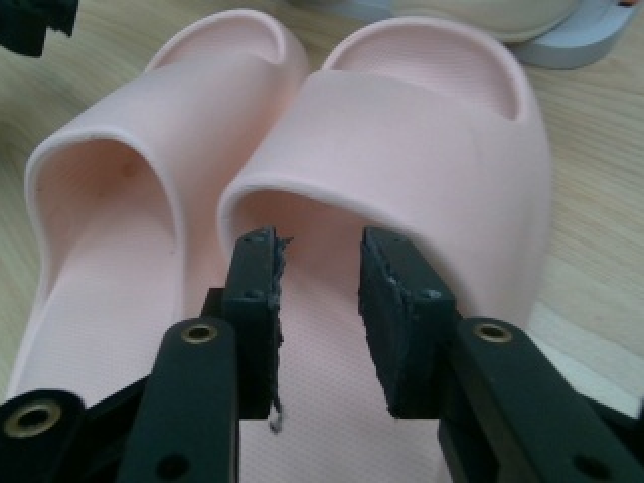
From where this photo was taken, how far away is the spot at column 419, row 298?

7.4 centimeters

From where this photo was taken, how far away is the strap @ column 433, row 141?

14.1 centimeters

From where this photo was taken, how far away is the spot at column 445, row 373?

7.8 centimeters

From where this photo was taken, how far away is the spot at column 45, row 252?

19.4 centimeters

